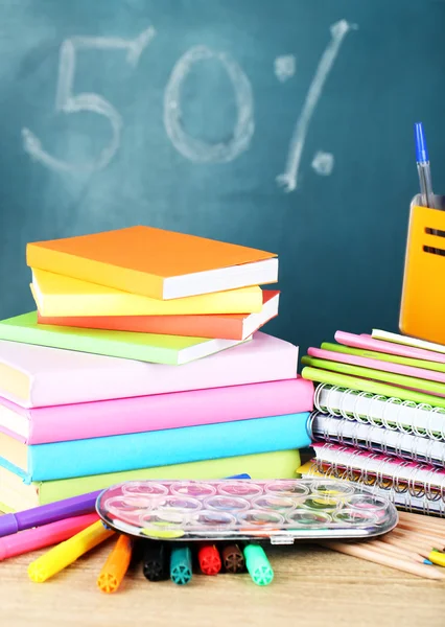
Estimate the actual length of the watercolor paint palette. 18.2cm
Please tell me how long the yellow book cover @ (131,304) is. 15.3cm
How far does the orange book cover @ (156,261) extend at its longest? 17.3cm
